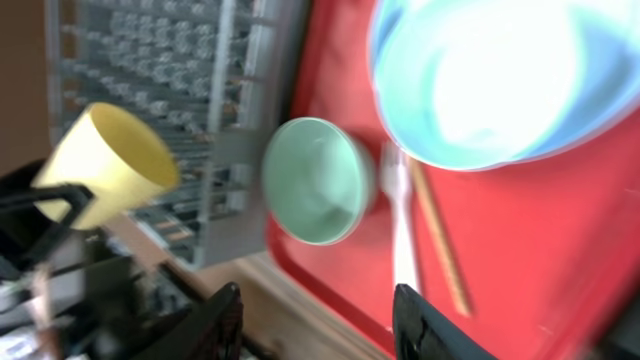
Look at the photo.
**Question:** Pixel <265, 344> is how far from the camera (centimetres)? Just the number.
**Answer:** 45.0

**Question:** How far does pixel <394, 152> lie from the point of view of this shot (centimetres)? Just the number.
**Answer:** 29.5

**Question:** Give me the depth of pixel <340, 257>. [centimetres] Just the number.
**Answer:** 35.1

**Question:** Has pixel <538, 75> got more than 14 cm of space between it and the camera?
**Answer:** Yep

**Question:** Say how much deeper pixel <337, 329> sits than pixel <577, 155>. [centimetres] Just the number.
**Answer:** 14.9

